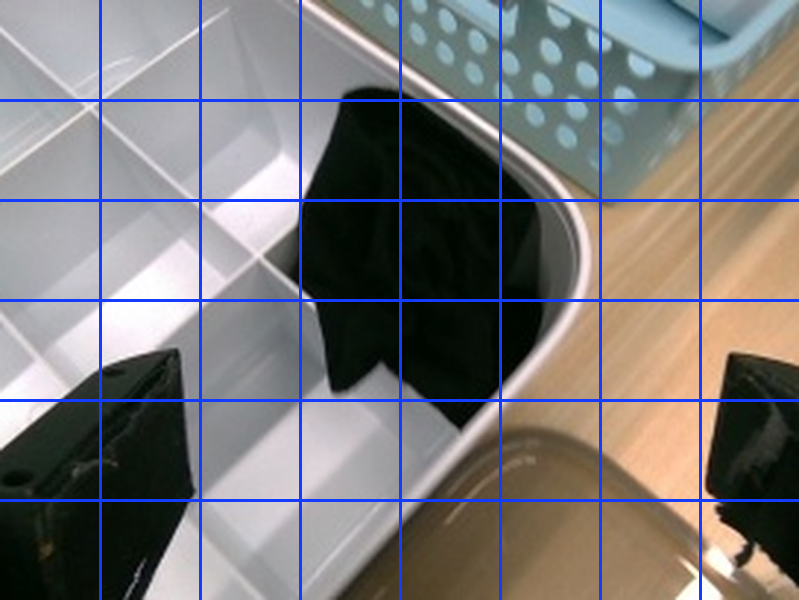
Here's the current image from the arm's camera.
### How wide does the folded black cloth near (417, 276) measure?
about 7 cm

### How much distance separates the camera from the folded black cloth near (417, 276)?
about 16 cm

